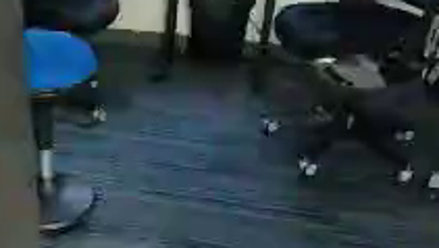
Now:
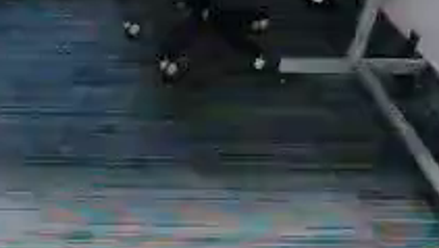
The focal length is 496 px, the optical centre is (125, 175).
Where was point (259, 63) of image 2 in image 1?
[404, 175]
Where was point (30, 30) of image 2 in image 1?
[172, 116]
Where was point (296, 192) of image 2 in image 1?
out of view
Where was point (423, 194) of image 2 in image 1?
out of view
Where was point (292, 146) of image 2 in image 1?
out of view
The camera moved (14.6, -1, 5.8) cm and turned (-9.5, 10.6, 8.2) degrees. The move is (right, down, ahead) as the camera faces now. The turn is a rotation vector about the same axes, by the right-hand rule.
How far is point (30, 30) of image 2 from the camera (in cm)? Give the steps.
In image 1: (172, 116)
Lens distortion: small
Without the rotation = (172, 116) rotated by (9.5, -10.6, -8.2) degrees = (65, 30)
Disparity in x = 65 - 30 = 35 px
Pixels from centre = 65 - 125 = -60 px
Depth = (focal length × move right - pixels from centre × move ahead) / disparity = (496 × 14.6 - (-60) × 5.8) / 35 = (7241.6 - (-348)) / 35 = 7589.6 / 35 = 216.8 cm
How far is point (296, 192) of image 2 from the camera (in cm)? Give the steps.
In image 1: out of view, so can't triangulate
Depth ≈ 142.9 cm
